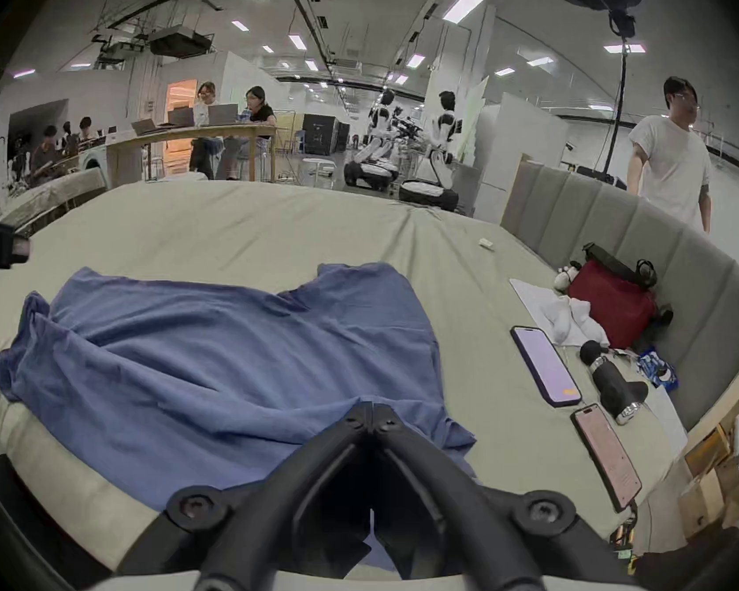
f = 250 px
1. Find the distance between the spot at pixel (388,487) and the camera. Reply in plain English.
The spot at pixel (388,487) is at a depth of 0.2 ft.
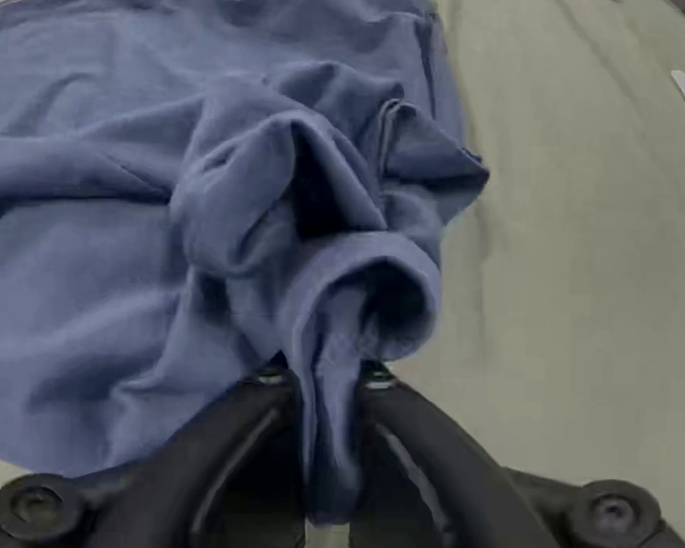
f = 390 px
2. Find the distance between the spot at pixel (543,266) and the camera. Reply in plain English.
The spot at pixel (543,266) is at a depth of 0.5 ft.
